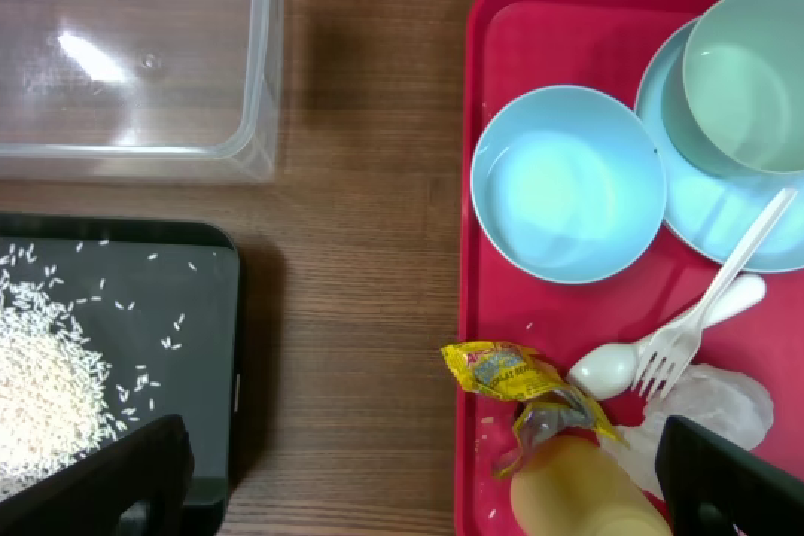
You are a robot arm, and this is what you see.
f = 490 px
- Fingertips to the black tray seen at <206, 371>: how far?
A: 59.8 centimetres
B: 16.7 centimetres
C: 25.6 centimetres
D: 39.1 centimetres
- C
